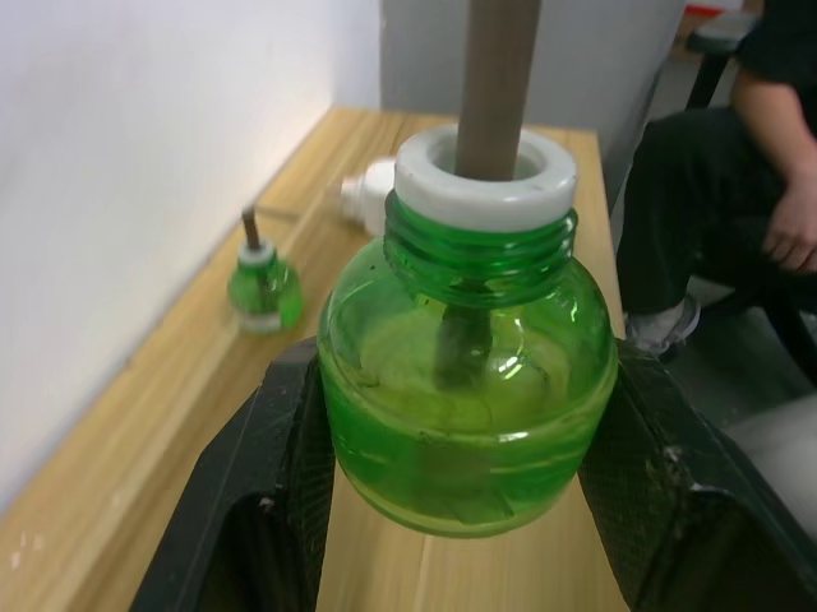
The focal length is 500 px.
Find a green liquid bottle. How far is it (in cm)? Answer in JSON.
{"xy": [466, 458], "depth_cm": 6.7}
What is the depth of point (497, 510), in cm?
7.5
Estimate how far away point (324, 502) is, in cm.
7.5
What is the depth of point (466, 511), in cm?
7.5
